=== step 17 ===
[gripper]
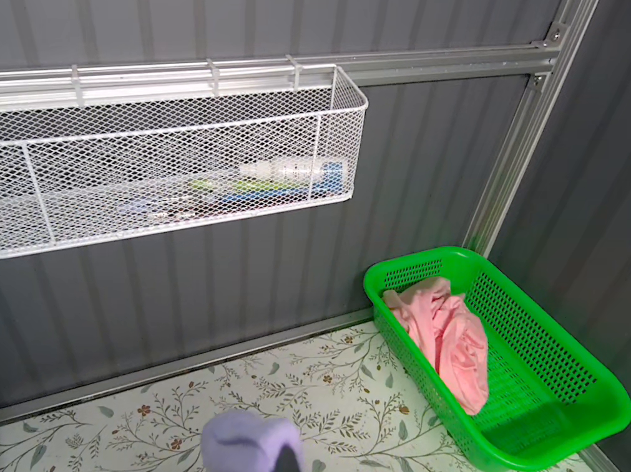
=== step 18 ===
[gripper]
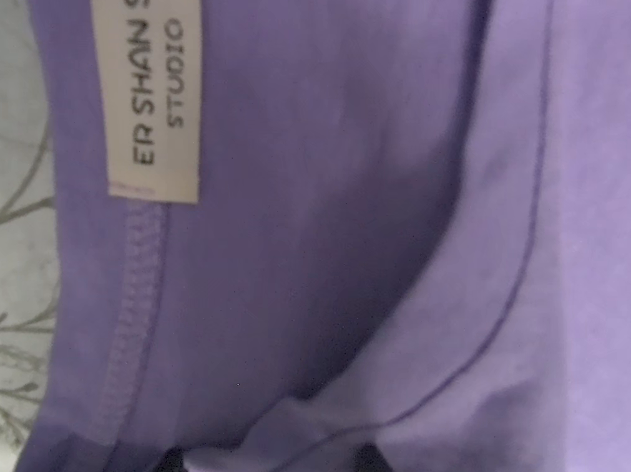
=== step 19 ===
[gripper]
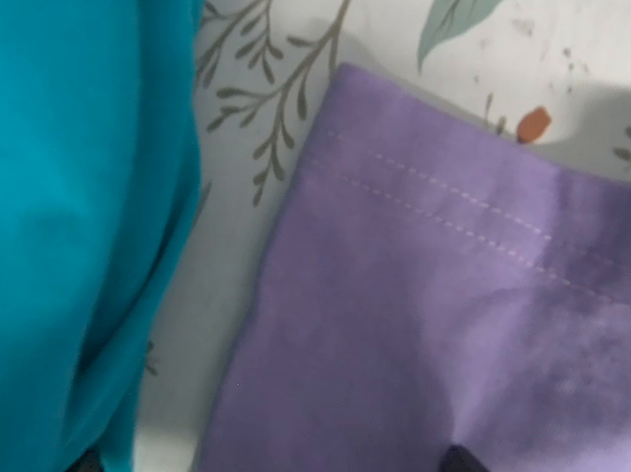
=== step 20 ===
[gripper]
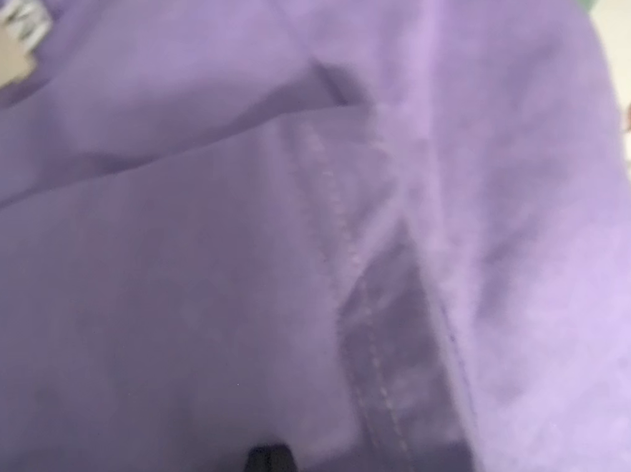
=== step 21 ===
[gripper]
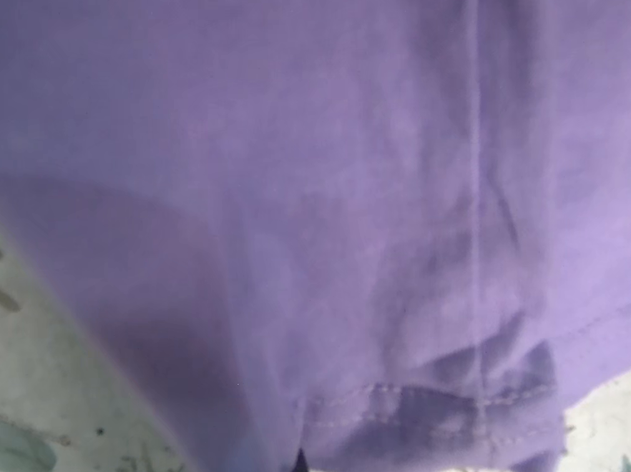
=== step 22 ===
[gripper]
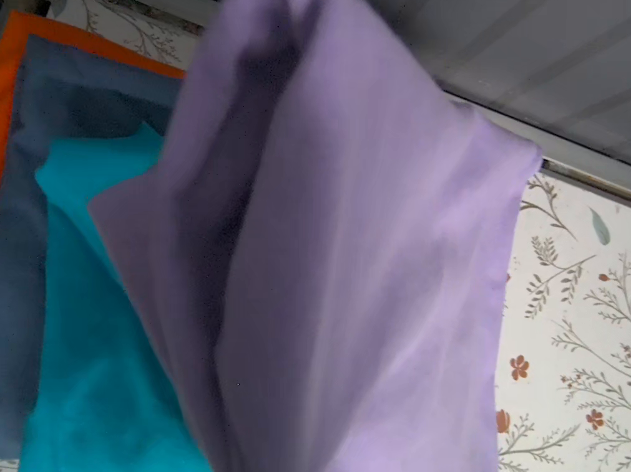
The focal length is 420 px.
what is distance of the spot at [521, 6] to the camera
26.7 cm
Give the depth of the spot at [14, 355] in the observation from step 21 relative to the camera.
7.3 cm
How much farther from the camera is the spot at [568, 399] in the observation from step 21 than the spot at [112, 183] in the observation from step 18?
3.4 cm
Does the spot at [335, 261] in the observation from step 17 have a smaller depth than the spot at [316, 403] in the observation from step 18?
No
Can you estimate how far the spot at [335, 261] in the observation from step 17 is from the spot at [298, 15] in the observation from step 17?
39.7 cm
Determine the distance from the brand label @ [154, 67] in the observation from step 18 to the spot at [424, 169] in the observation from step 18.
5.0 cm
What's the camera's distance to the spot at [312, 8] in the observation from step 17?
48.7 cm
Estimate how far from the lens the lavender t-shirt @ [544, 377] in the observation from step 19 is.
10.2 cm
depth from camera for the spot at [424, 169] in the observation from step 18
7.8 cm
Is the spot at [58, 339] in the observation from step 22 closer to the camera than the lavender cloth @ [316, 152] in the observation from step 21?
No
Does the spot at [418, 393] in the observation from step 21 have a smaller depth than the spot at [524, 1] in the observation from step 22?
Yes
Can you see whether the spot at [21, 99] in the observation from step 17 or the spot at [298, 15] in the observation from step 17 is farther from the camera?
The spot at [298, 15] in the observation from step 17
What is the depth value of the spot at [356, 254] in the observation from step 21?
8.0 cm
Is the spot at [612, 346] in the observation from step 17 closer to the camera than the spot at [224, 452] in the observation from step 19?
No
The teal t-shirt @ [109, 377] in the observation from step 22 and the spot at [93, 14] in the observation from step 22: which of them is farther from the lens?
The spot at [93, 14] in the observation from step 22
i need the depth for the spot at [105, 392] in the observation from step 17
63.7 cm
